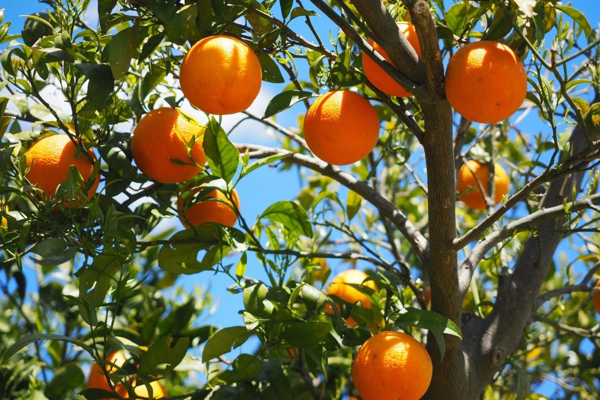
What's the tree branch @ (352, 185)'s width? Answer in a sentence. The real width of the tree branch @ (352, 185) is roughly 1.3 cm.
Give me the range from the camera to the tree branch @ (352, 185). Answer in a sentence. The distance between the lens and the tree branch @ (352, 185) is 102.0 cm.
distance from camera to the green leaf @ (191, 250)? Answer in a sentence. The estimated depth of the green leaf @ (191, 250) from the camera is 93.9 cm.
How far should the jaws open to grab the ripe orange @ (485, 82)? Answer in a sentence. The width of the ripe orange @ (485, 82) is 7.2 cm.
